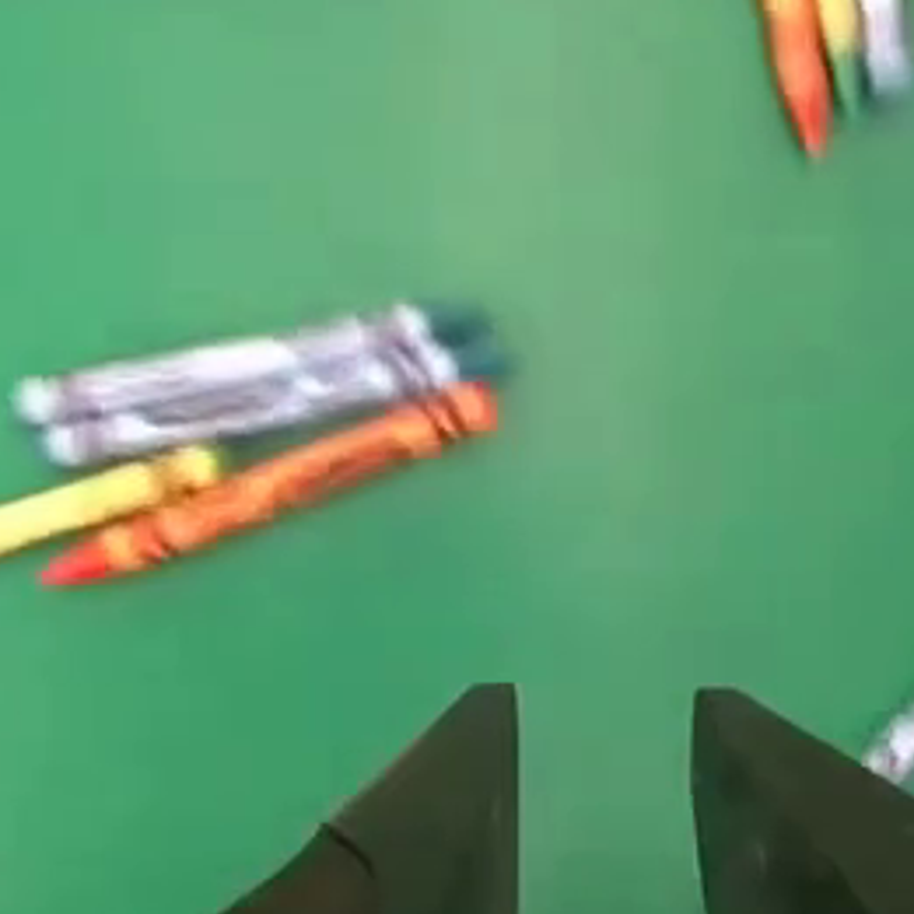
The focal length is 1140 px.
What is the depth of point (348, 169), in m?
0.219
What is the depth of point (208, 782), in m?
0.224
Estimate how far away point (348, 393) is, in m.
0.214
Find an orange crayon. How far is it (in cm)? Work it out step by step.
Location: (407, 435)
Opposite edges: (43, 579), (492, 400)
Size in pixels = sqrt((492 - 43)^2 + (579 - 400)^2) = 483 px
Physical size: about 9.2 cm
Distance from the camera = focal length * physical size / size in pixels = 1140 * 9.2 / 483 = 21.7 cm
